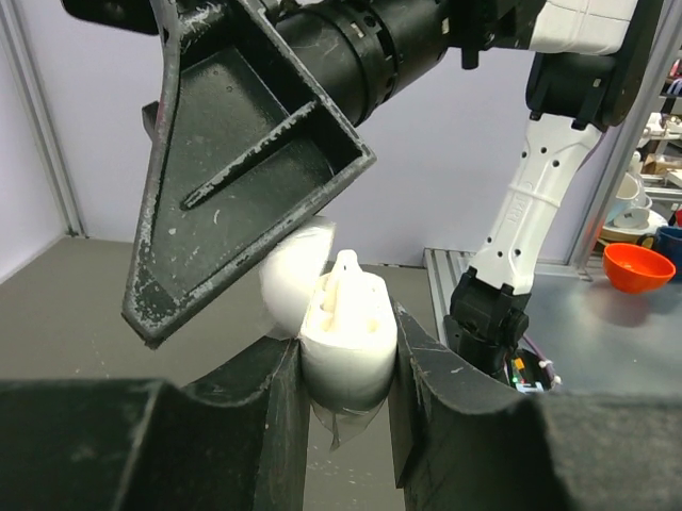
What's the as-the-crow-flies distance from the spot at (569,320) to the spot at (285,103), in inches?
27.1 in

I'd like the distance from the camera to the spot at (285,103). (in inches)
5.0 in

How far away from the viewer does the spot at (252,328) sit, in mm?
620 mm

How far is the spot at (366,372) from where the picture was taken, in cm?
10.1 cm

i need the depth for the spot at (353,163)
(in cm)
11.9 cm

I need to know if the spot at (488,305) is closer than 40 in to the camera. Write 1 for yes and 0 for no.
1

